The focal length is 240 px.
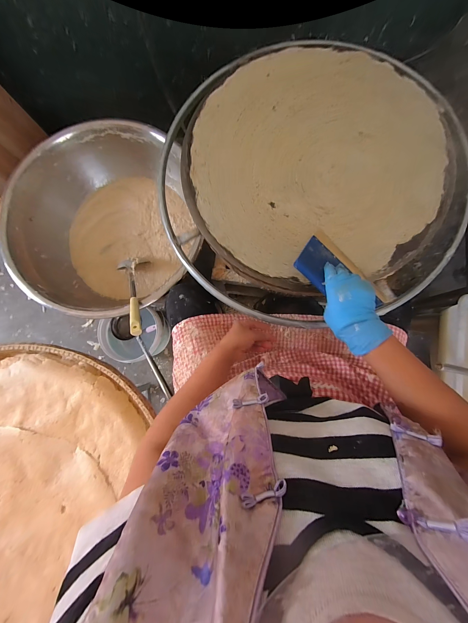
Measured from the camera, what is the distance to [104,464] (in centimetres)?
61.0

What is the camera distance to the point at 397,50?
794 millimetres

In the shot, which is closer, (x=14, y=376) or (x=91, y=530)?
(x=91, y=530)

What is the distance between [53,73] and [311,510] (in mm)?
1475

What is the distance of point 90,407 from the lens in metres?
0.623

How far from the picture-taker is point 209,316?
1.941 ft

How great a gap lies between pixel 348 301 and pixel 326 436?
206mm

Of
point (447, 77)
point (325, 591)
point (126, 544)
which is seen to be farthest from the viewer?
point (447, 77)

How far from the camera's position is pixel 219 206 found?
0.522 m

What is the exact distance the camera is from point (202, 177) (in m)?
0.535

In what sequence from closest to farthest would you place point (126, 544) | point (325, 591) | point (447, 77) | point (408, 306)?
point (325, 591), point (126, 544), point (408, 306), point (447, 77)

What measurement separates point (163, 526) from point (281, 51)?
0.894m

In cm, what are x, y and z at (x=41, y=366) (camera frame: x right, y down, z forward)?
(-51.2, 14.9, 65.6)

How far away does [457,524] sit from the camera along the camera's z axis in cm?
14.8

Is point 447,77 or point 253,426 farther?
point 447,77

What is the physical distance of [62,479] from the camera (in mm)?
625

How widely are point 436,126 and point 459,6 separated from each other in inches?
20.84

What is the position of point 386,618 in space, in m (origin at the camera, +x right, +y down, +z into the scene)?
(0.084, 0.169, 0.125)

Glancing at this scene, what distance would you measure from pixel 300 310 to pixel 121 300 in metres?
0.644

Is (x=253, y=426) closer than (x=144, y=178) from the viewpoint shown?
Yes

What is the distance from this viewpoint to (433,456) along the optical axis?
0.204 meters

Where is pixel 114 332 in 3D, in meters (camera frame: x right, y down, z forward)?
(-0.472, 0.085, 0.973)

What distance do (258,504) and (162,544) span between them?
7.7 cm
